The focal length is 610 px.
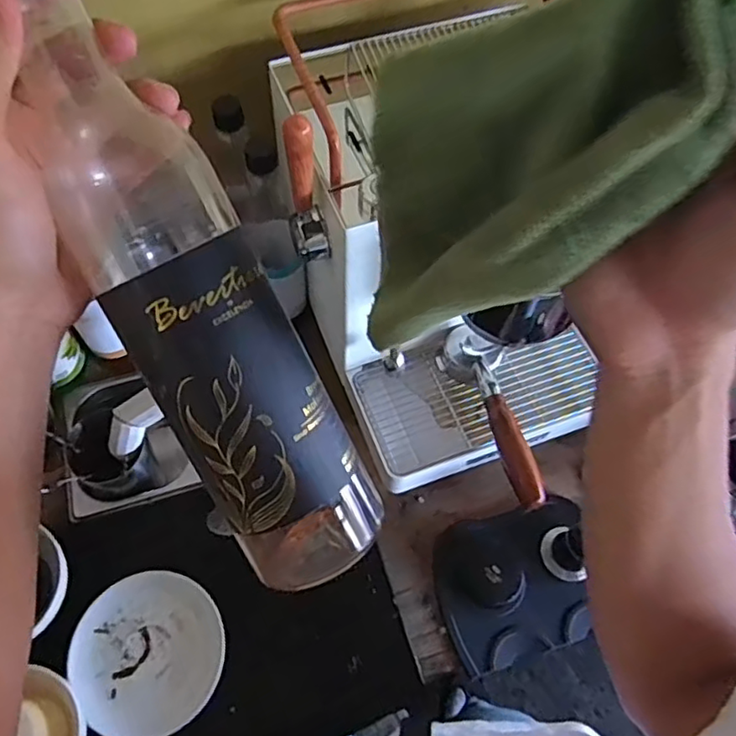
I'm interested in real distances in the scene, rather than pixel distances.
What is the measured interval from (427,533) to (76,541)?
0.377 metres

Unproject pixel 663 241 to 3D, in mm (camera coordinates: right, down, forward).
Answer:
(110, -48, 235)

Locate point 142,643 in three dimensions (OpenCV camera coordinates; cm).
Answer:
(-22.9, 27.8, 61.7)

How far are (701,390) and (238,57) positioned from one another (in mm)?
520

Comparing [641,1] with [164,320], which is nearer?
[641,1]

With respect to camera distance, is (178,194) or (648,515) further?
(648,515)

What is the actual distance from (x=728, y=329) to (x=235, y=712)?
565 millimetres

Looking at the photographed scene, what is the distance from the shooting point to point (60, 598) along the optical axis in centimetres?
59.0

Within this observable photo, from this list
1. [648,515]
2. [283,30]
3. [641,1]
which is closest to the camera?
[641,1]

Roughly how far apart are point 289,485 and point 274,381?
44 millimetres

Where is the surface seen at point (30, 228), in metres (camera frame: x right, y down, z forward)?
(-0.124, -0.051, 0.217)

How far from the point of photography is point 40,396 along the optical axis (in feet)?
0.832

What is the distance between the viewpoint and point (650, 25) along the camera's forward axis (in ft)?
0.642

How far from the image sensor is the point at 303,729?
0.605 meters

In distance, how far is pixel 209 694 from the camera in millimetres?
599

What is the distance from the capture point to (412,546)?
0.698 m

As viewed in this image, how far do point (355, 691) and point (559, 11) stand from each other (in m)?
0.614

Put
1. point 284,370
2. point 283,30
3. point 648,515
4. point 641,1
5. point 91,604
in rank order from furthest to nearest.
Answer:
point 91,604 > point 283,30 > point 648,515 > point 284,370 > point 641,1

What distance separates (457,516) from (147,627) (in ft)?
1.164

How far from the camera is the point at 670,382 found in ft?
0.862

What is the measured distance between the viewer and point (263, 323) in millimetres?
253

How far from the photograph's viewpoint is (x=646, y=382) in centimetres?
26.5

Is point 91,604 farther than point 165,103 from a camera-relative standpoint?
Yes
